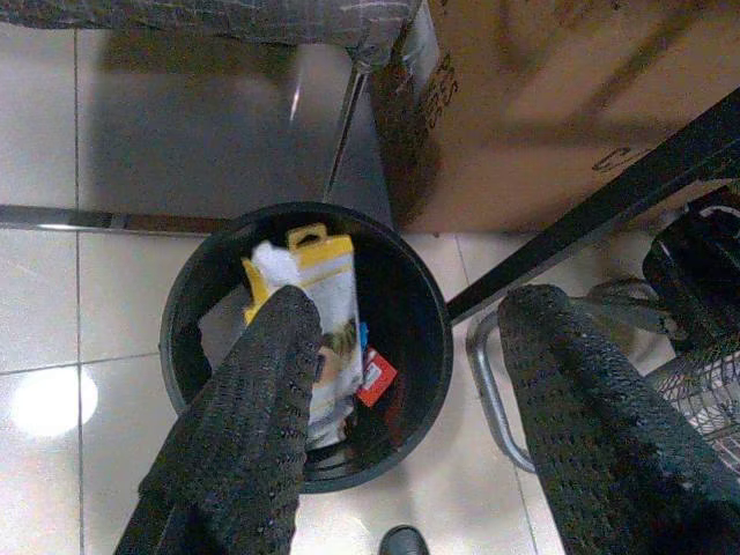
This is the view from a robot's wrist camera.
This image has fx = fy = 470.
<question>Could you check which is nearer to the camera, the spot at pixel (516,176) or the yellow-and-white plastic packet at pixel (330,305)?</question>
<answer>The yellow-and-white plastic packet at pixel (330,305).</answer>
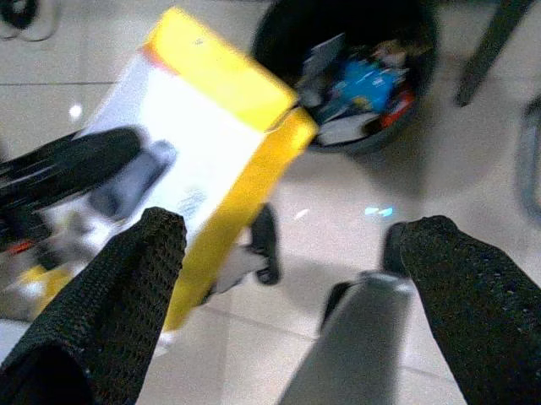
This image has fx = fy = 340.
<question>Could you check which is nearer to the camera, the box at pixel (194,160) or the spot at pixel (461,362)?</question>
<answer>The spot at pixel (461,362).</answer>
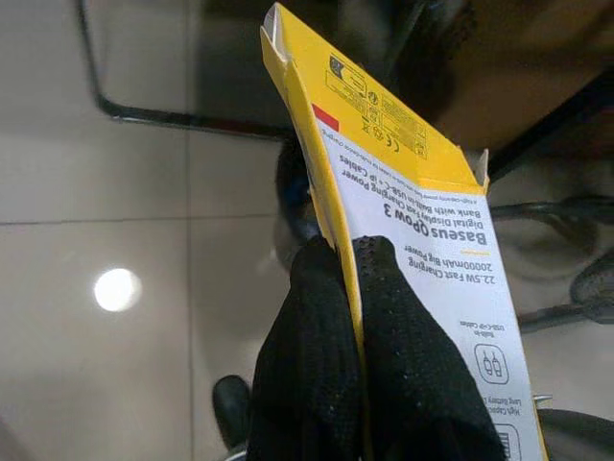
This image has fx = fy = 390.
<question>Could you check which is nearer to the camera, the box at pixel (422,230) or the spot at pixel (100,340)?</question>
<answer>The box at pixel (422,230).</answer>
